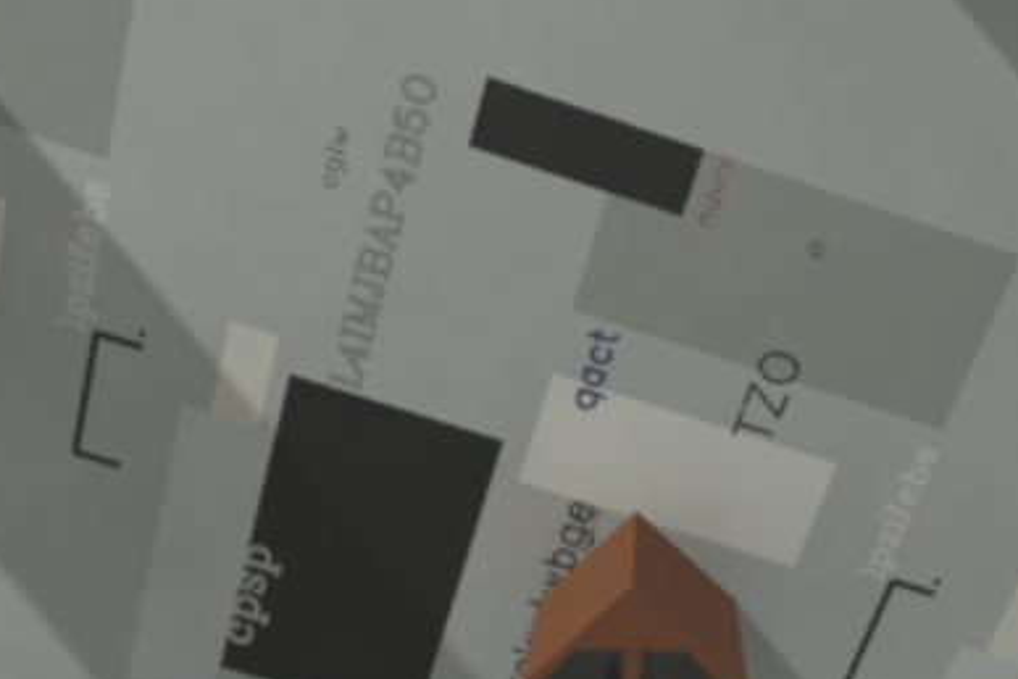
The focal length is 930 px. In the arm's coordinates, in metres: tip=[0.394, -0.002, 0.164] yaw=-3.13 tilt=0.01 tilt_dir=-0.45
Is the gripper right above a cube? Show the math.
Cube: at (635, 614)
Where the gripper would land: (645, 380)
Offset right in the image ≈ 0.000 m
Offset up in the image ≈ -0.037 m
Image right, in the arm's axes = (cos(yaw), sin(yaw)) = (cos(-3.13), sin(-3.13)) = (-1.000, -0.012)
Image up, in the arm's axes = (-sin(yaw), cos(yaw)) = (0.012, -1.000)
Move = offset right × image right + offset up × image up = 0.000 × (-1.000, -0.012) + (-0.037) × (0.012, -1.000) = (0.000, 0.037) m
Goal = tip + move = (0.394, -0.002) + (0.000, 0.037) = (0.394, 0.035) m
Length of the move = √(0.000² + 0.037²) = 0.037 m
Lined up (within 0.02 m)? 0.037 ≥ 0.02, so no
